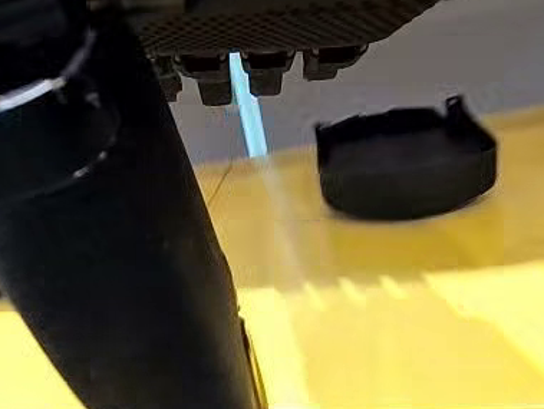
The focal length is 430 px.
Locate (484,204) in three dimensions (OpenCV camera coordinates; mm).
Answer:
(157, 1, 344)

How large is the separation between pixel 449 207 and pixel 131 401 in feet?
0.986

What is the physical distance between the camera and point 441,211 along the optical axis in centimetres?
32.9

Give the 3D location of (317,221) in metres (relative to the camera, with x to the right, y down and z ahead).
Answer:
(0.036, 0.014, 0.351)

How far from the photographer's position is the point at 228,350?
81mm

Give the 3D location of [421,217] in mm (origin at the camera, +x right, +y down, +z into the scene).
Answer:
(107, 10, 327)

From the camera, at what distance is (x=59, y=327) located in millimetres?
62

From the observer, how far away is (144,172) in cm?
6.0

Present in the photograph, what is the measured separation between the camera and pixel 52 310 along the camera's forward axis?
0.199ft

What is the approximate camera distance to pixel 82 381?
0.225 ft

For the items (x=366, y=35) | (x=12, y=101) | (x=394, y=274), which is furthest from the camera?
(x=394, y=274)

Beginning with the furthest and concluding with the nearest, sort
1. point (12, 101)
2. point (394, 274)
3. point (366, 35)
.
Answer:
1. point (394, 274)
2. point (366, 35)
3. point (12, 101)

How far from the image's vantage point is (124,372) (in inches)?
2.68

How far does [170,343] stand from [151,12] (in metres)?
0.051

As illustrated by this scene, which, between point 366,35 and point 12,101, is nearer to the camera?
point 12,101

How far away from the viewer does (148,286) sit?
6.4cm

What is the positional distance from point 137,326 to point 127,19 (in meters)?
0.045

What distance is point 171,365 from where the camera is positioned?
7.1 cm

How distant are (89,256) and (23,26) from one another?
0.099 ft

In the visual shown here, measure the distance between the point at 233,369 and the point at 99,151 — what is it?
5.1 cm

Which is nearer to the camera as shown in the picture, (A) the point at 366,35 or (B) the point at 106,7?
(B) the point at 106,7

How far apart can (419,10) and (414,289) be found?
21.4 cm
